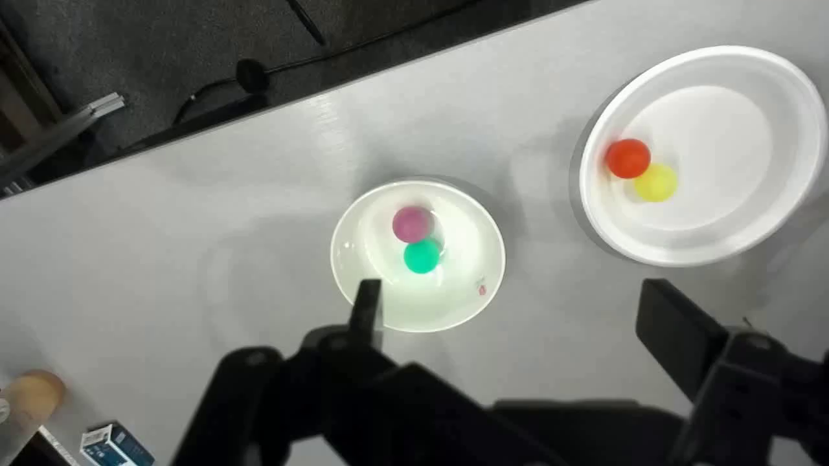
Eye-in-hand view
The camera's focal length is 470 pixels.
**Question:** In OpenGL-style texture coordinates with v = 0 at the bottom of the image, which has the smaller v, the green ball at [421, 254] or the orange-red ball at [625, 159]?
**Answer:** The green ball

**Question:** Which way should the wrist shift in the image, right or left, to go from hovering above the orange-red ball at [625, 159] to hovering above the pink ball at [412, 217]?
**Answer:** Left

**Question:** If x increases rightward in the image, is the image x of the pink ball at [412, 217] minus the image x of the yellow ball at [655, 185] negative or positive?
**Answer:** Negative

